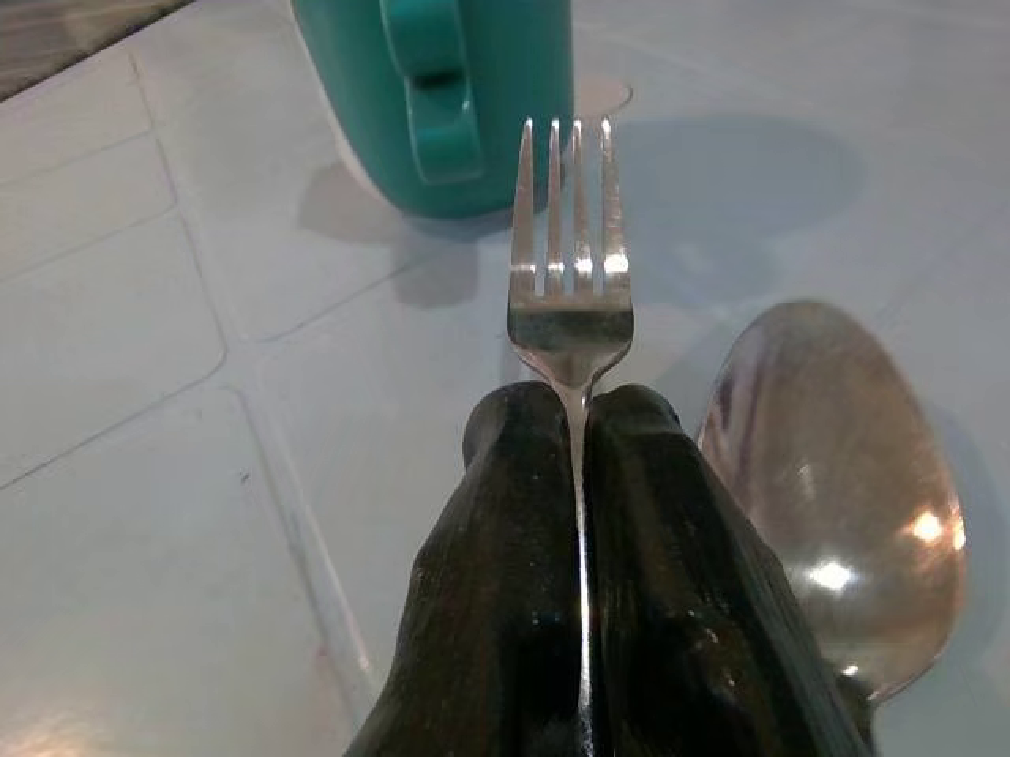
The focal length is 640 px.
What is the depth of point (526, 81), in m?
0.161
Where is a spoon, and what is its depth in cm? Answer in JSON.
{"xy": [829, 475], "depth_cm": 9.6}
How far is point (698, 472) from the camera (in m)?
0.074
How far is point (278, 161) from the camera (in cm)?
24.6
